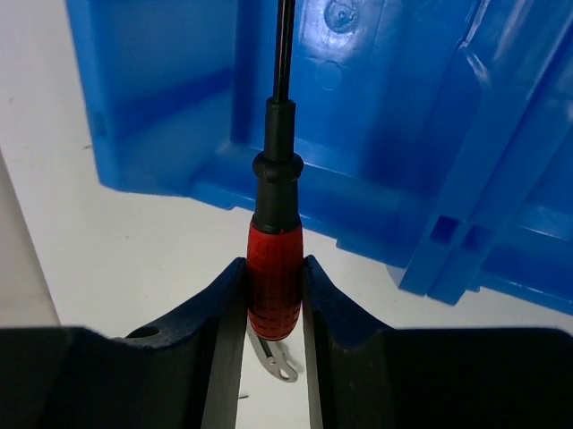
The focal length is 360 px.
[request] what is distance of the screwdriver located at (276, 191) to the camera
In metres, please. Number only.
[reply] 0.114
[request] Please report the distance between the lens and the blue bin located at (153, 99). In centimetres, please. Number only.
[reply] 16.3
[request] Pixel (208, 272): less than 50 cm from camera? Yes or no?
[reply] Yes.
